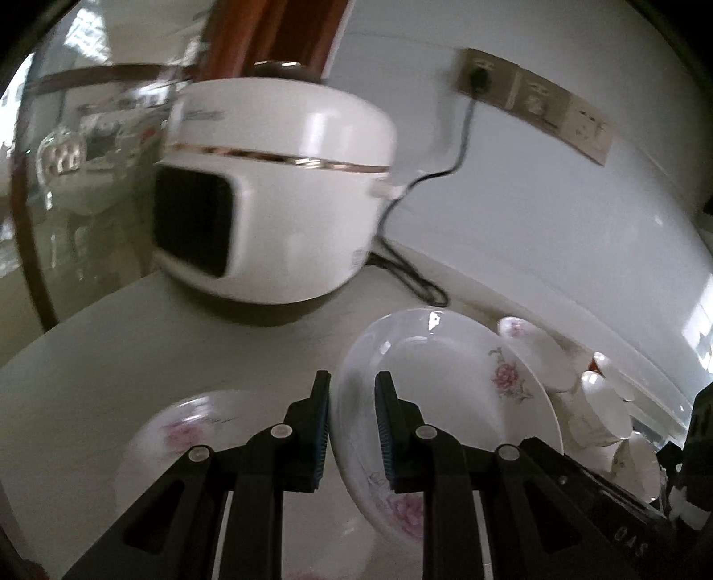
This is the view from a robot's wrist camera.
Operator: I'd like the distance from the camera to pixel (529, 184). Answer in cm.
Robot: 31.5 centimetres.
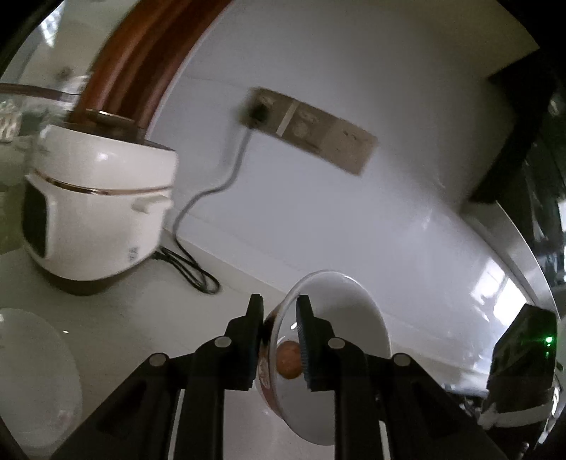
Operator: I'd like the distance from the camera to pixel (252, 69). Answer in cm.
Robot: 34.1 centimetres.
